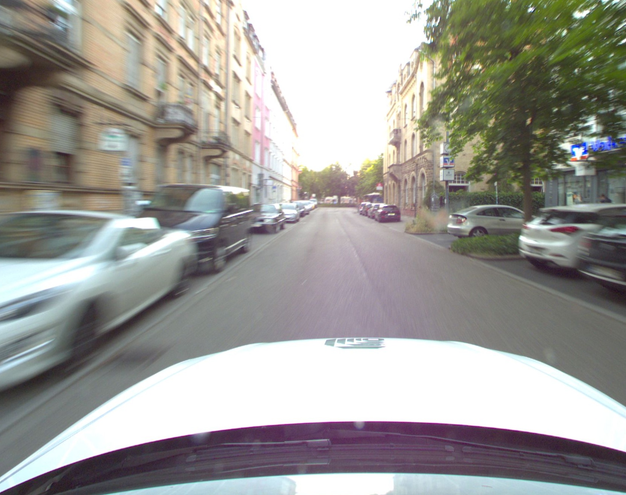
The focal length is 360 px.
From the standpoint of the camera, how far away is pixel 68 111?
10.4 m

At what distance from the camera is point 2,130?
872 centimetres

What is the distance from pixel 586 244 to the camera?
19.6 feet

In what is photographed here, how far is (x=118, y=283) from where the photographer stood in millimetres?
4242

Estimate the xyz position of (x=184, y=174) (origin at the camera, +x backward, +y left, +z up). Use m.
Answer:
(-18.80, 6.34, 3.72)

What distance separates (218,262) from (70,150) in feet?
21.0

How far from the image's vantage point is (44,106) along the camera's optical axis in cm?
956

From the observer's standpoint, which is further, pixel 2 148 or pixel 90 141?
pixel 90 141

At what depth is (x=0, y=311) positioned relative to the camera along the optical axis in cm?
323

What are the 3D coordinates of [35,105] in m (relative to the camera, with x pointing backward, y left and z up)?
(-9.28, 6.73, 3.49)

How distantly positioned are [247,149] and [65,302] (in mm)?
30045

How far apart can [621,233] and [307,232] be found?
14.1 meters

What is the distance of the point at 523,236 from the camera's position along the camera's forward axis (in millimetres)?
8170

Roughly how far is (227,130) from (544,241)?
22309mm

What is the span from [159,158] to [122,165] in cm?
428

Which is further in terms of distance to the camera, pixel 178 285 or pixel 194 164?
pixel 194 164

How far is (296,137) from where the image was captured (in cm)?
7735

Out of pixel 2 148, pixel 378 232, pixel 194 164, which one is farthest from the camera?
pixel 194 164

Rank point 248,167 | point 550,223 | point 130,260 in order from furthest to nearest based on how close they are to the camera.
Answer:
point 248,167, point 550,223, point 130,260

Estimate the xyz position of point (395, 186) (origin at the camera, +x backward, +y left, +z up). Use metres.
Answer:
(-42.95, -10.14, 7.36)

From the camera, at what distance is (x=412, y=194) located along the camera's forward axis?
33.4 m

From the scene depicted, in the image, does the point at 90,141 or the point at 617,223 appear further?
the point at 90,141

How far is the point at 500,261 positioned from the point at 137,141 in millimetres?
13456
